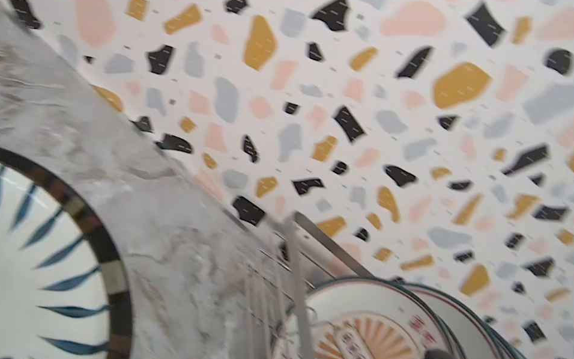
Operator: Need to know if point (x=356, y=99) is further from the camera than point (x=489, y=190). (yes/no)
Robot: No
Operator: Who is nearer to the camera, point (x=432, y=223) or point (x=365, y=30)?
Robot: Point (x=365, y=30)
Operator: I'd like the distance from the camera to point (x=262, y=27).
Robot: Approx. 47.9 cm
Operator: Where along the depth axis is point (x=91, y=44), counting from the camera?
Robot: Approx. 47.1 cm
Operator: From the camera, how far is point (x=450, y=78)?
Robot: Approx. 53.2 cm
